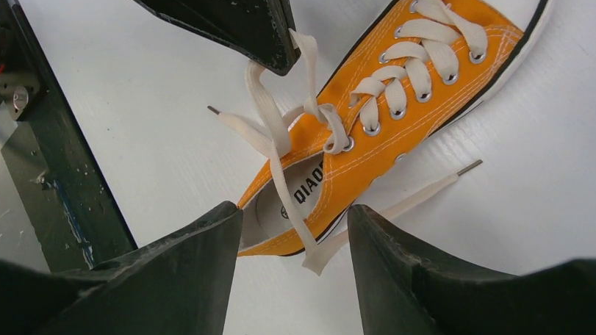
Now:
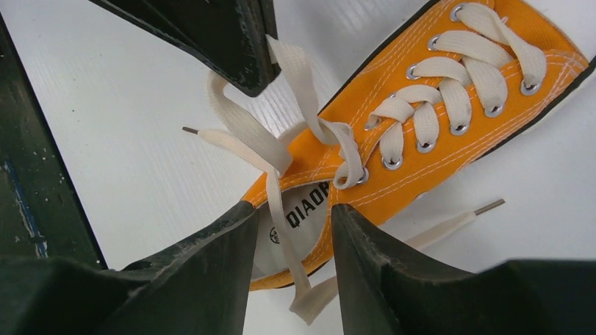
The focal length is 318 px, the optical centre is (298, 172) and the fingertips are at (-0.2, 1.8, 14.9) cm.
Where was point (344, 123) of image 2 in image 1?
[330, 103]
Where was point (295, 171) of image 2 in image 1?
[295, 150]
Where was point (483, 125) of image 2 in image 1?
[444, 92]
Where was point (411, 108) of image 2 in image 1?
[383, 84]
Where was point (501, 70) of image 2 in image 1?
[451, 45]
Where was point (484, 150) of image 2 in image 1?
[449, 113]
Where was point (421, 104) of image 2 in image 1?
[391, 81]
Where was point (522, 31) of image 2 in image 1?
[465, 13]
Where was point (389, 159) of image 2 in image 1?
[369, 127]
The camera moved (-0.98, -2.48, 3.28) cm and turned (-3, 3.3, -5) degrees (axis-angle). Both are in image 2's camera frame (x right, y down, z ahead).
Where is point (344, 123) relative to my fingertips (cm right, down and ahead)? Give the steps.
Match in image 1: (330, 103)
Lens distortion: small
With the camera's turn undone = (330, 103) rotated by (3, -3.3, 5) degrees = (319, 88)
Parallax in y = 88 - 123 = -35 px
Pixels from centre = 88 - 172 = -84 px
Depth = (focal length * move down - pixels from centre * move ahead) / parallax = (318 * (-2.48) - (-84) * 3.28) / (-35) = (-788.64 - (-275.52)) / (-35) = -513.12 / (-35) = 14.7 cm
Right of the camera = (x - centre x) * depth / focal length = (344 - 298) * 14.7 / 318 = 2.1 cm
Down from the camera = (y - centre y) * depth / focal length = (123 - 172) * 14.7 / 318 = -2.3 cm
From the fingertips = (right, down, depth) - fingertips = (2.1, -2.3, 14.7) - (-0.2, 1.8, 14.9) = (2.3, -4.1, -0.2) cm
Between the fingers? no
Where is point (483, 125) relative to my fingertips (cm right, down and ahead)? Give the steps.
Match in image 1: (444, 92)
Lens distortion: small
With the camera's turn undone = (444, 92) rotated by (3, -3.3, 5) degrees = (431, 88)
Parallax in x = 431 - 483 = -52 px
Pixels from centre = 431 - 298 = 133 px
Depth = (focal length * move right - pixels from centre * move ahead) / parallax = (318 * (-0.98) - 133 * 3.28) / (-52) = (-311.64 - 436.24) / (-52) = -747.88 / (-52) = 14.4 cm
Right of the camera = (x - centre x) * depth / focal length = (483 - 298) * 14.4 / 318 = 8.4 cm
Down from the camera = (y - centre y) * depth / focal length = (125 - 172) * 14.4 / 318 = -2.1 cm
From the fingertips = (right, down, depth) - fingertips = (8.4, -2.1, 14.4) - (-0.2, 1.8, 14.9) = (8.6, -3.9, -0.5) cm
Between the fingers? no
